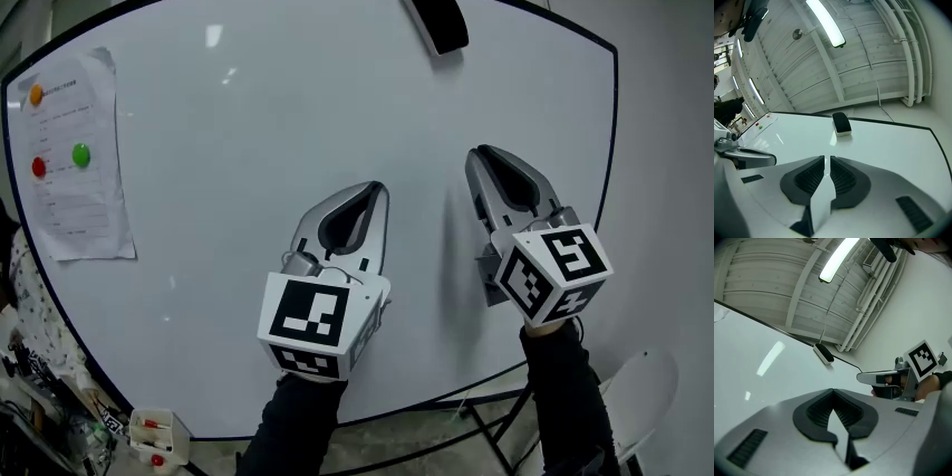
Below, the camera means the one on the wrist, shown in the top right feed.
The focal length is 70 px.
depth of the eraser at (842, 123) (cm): 24.1
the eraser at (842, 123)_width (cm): 5.7
